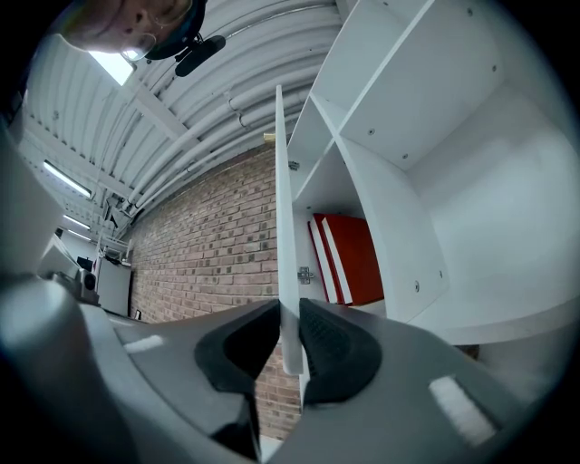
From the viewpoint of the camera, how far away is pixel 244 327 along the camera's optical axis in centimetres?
6.4

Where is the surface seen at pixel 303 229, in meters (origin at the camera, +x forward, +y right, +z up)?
(0.444, 0.045, 0.001)

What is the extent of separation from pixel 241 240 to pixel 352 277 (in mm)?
683

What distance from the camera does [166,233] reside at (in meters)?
1.231

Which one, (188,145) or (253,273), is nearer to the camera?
(253,273)

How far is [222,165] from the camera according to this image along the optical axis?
4.140 ft

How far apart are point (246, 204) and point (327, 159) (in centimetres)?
73.4

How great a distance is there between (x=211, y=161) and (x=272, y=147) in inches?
29.33

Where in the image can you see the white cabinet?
(453, 182)

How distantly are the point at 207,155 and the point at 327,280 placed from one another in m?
1.539

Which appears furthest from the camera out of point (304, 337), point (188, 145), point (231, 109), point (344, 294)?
point (188, 145)

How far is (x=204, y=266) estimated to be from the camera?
33.12 inches

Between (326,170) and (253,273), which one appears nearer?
(326,170)

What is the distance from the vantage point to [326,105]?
0.309 m

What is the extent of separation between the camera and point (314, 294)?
0.369m

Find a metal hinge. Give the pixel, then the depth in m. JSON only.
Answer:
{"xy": [304, 274], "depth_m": 0.385}

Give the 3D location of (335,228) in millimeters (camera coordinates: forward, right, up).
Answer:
(361, 126, 4)

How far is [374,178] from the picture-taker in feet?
0.624

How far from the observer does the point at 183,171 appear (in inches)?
49.72

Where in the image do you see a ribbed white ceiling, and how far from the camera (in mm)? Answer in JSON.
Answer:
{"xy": [182, 127], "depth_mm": 1051}
